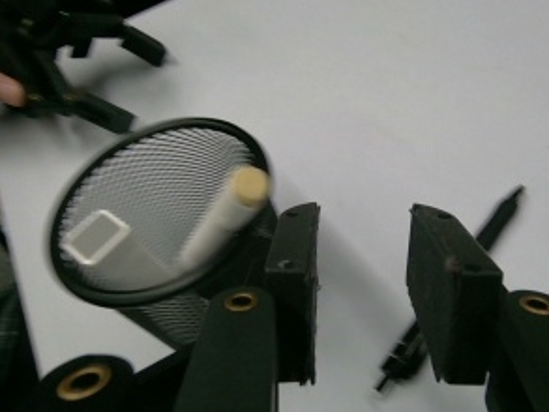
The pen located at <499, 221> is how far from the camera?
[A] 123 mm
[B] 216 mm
B
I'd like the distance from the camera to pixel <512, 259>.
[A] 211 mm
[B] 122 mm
A
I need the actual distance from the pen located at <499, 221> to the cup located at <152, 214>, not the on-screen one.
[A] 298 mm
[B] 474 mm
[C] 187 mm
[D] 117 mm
C
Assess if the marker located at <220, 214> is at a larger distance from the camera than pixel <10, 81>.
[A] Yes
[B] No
B
